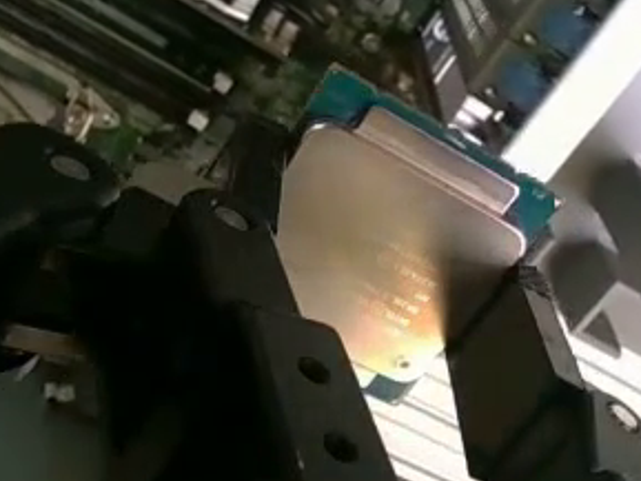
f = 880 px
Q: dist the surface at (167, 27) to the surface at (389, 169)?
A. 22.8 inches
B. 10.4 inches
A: B. 10.4 inches
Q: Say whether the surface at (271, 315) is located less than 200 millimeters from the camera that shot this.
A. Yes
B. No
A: A. Yes
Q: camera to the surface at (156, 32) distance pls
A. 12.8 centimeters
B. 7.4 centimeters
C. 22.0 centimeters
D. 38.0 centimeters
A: D. 38.0 centimeters
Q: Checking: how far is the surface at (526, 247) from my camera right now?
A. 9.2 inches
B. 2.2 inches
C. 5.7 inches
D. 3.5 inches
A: C. 5.7 inches
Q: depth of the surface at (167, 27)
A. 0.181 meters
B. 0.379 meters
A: B. 0.379 meters
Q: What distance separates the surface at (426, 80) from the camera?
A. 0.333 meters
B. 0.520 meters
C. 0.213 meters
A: A. 0.333 meters
